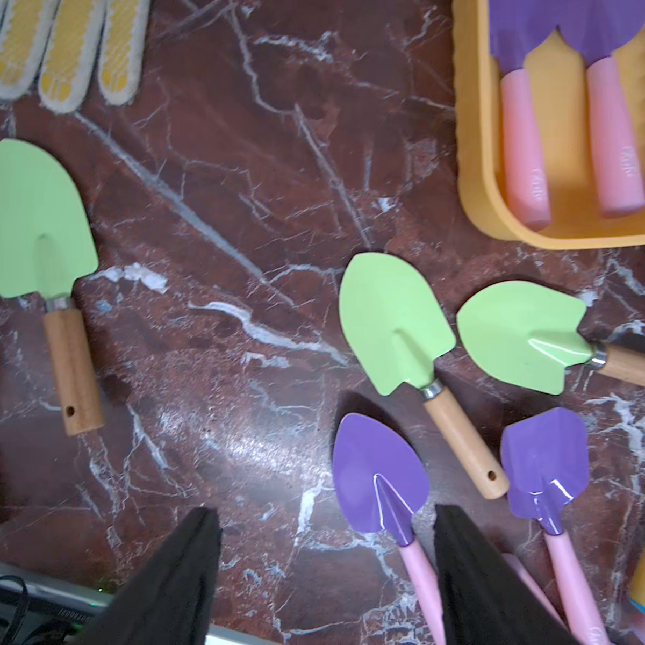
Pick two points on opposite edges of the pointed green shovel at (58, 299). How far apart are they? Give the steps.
True span ≈ 19.2 cm
Edge pixels: (0, 142), (104, 422)
Span in pixels = √((104 - 0)² + (422 - 142)²) = 299 px
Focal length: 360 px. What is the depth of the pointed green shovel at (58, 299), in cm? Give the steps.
Distance from the camera = focal length · true span / span in pixels = 360 · 19.2 / 299 = 23.1 cm
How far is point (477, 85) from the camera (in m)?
0.21
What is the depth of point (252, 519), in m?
0.29
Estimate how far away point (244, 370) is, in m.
0.28
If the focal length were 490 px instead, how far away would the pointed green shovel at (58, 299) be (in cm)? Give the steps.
Distance from the camera = focal length · true span / span in pixels = 490 · 19.2 / 299 = 31.5 cm
